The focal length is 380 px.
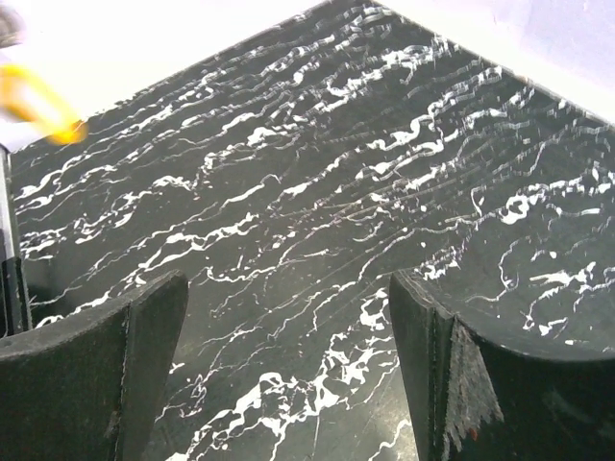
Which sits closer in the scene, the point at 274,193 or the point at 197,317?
the point at 197,317

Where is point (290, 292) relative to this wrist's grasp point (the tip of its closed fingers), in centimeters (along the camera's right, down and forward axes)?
(-1.0, 4.4, 24.7)

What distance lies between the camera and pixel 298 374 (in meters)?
0.35

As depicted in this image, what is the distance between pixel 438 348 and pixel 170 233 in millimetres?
425

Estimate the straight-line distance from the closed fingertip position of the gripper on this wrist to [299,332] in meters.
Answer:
0.24

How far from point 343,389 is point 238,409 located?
0.10 metres

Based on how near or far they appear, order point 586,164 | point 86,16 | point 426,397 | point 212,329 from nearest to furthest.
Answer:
point 426,397 < point 212,329 < point 586,164 < point 86,16

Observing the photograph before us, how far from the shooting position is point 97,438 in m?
0.08

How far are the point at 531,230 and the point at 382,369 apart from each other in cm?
21.5

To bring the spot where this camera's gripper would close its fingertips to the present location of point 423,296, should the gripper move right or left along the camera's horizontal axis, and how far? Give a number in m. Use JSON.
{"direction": "right", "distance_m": 0.042}

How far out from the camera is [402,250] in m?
0.40

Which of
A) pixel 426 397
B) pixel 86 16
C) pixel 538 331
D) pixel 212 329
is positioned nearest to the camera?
pixel 426 397

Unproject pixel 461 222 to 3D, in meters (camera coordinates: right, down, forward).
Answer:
(0.167, -0.013, 0.411)

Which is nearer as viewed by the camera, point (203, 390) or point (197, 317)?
point (203, 390)

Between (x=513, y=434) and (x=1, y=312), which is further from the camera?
(x=1, y=312)

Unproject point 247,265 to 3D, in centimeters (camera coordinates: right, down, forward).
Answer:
(-6.8, 3.5, 42.4)

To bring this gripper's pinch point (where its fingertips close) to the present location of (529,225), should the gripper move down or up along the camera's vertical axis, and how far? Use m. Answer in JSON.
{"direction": "up", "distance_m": 0.026}

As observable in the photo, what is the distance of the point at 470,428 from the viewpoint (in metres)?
0.08

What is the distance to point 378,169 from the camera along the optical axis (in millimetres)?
474

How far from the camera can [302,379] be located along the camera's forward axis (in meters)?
0.34

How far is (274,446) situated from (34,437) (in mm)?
292

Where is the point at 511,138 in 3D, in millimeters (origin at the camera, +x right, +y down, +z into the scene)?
(253, -119, 467)

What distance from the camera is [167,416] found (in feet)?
1.13

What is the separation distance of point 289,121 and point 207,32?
290mm

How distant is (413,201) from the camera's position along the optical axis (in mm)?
437

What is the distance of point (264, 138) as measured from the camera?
0.54 m

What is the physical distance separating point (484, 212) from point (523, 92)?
0.22 metres
